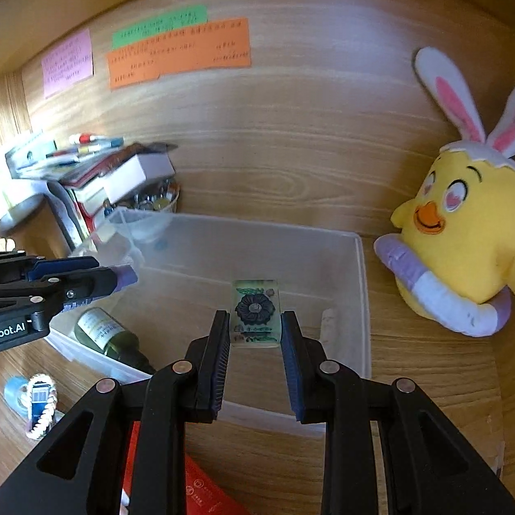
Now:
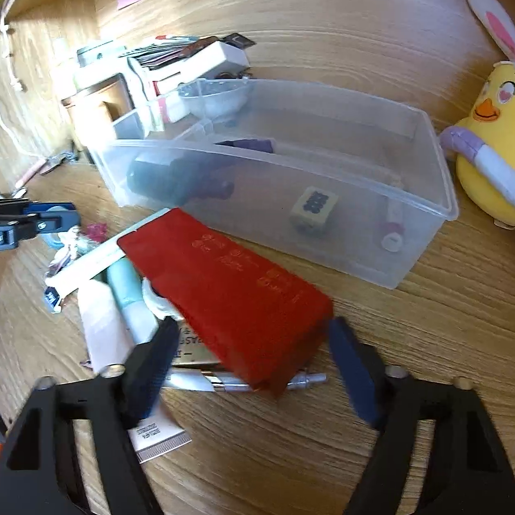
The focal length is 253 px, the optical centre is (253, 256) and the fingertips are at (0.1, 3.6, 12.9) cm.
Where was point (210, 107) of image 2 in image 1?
[137, 234]
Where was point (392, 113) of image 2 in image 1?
[322, 242]
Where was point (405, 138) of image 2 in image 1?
[337, 264]
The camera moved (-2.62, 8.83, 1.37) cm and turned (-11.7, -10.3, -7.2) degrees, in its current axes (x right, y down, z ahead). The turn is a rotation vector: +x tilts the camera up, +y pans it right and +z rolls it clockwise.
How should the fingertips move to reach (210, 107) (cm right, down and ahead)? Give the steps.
Same point in image 1: (137, 234)
Lens distortion: too large to triangulate
Estimated depth ≈ 26.7 cm
Right of the camera ≈ -5.2 cm
Down from the camera ≈ -18.2 cm
From the fingertips = (right, down, depth) − fingertips = (-5.2, -18.2, 26.7) − (0.1, 3.6, 12.9) = (-5.3, -21.8, 13.8) cm
Would closing now pinch that exact spot? no
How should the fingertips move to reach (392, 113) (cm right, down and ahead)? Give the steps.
Same point in image 1: (322, 242)
Lens distortion: too large to triangulate
Estimated depth ≈ 18.0 cm
Right of the camera ≈ 12.9 cm
Down from the camera ≈ -13.2 cm
From the fingertips = (right, down, depth) − fingertips = (12.9, -13.2, 18.0) − (0.1, 3.6, 12.9) = (12.8, -16.8, 5.1) cm
Would closing now pinch that exact spot? no
